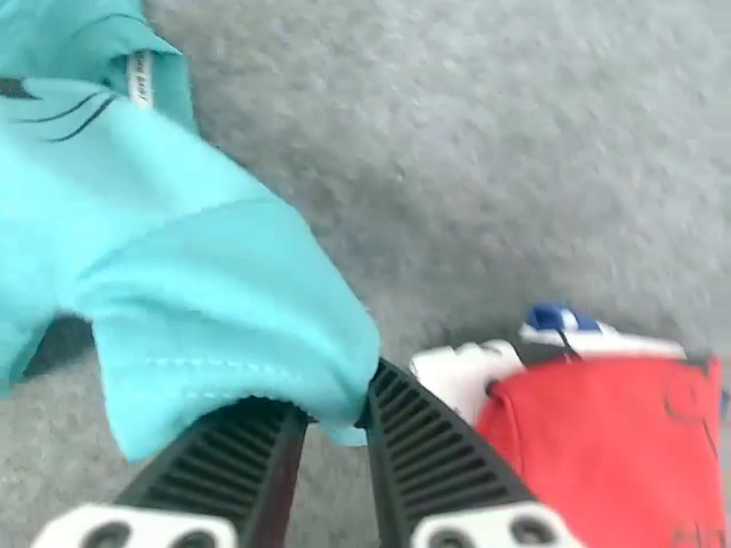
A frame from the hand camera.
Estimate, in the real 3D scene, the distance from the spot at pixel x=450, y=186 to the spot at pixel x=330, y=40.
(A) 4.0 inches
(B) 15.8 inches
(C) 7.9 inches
(A)
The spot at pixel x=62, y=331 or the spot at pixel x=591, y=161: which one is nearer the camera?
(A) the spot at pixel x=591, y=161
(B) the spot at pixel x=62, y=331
(B)
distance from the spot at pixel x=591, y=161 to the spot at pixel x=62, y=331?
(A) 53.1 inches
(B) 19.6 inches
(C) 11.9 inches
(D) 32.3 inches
(C)
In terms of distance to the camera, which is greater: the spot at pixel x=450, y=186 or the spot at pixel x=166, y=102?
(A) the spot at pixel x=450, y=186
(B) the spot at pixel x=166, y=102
(A)
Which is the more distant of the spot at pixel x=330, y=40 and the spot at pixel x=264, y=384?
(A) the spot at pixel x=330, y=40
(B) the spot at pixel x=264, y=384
(A)
